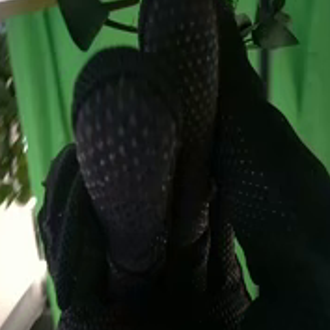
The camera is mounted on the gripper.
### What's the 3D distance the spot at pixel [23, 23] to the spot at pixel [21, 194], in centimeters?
I'd say 216cm.

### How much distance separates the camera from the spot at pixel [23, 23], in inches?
Maybe 45in.

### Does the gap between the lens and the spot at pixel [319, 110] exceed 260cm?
no

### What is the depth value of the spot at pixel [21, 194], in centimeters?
The camera is 281cm from the spot at pixel [21, 194].

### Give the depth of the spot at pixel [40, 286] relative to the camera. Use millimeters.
3323mm or so.

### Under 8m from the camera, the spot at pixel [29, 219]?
yes

